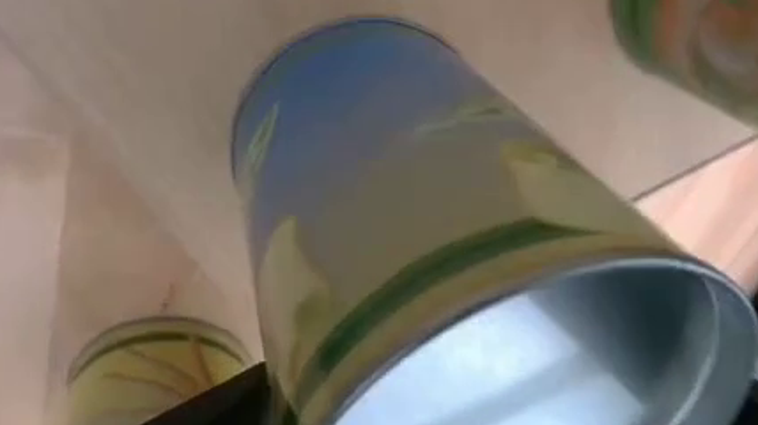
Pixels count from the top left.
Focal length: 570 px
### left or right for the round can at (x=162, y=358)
Left

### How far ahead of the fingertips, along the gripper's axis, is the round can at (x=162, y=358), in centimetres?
Around 7.5 centimetres

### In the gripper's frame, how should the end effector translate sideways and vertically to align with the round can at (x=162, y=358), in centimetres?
10.5 centimetres left, 3.6 centimetres down

